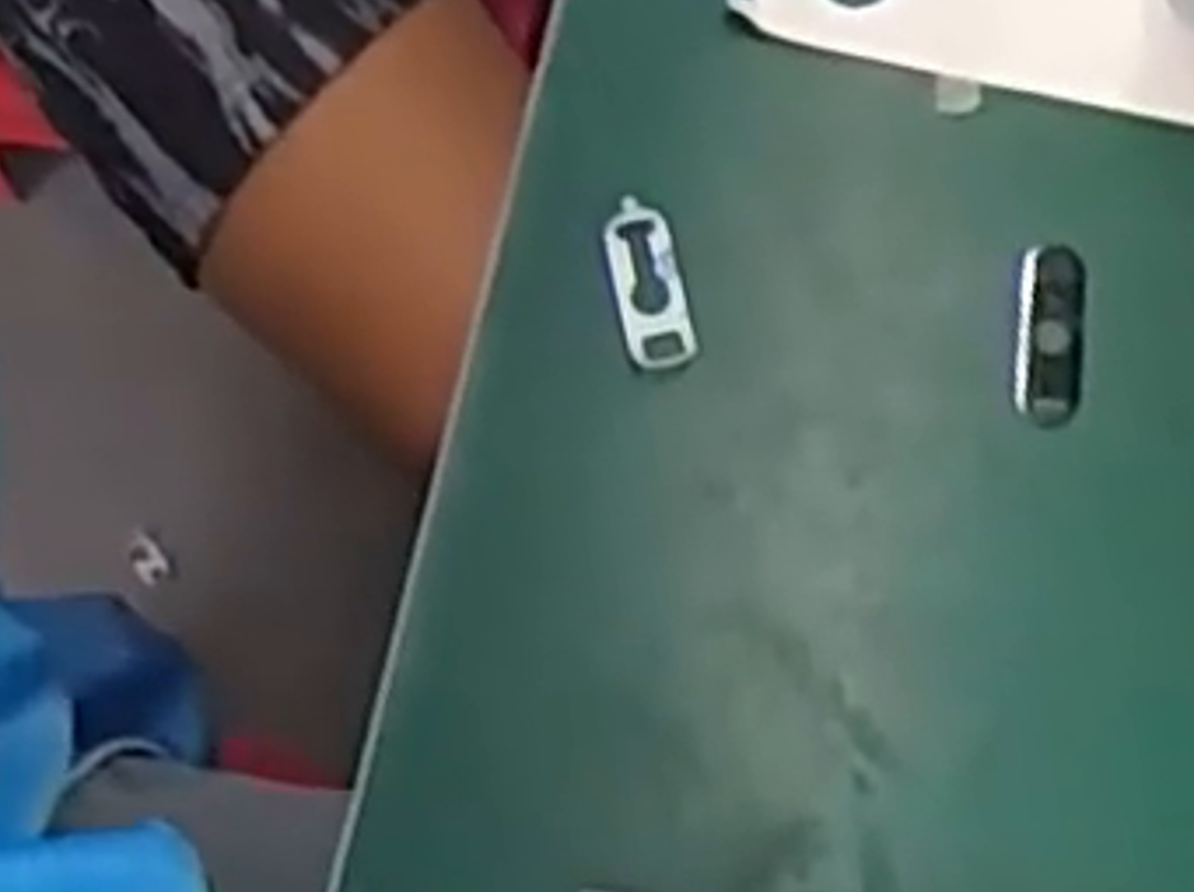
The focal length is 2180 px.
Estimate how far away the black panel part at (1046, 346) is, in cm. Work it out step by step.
Edges: (1053, 244), (1046, 427)
Physical span: about 4.2 cm
Span in pixels = sqrt((1053 - 1046)^2 + (427 - 244)^2) = 183 px
Distance = focal length * physical span / span in pixels = 2180 * 4.2 / 183 = 50.0 cm
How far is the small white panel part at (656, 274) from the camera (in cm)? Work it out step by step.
Edges: (627, 197), (667, 371)
Physical span: about 4.1 cm
Span in pixels = sqrt((667 - 627)^2 + (371 - 197)^2) = 179 px
Distance = focal length * physical span / span in pixels = 2180 * 4.1 / 179 = 49.9 cm
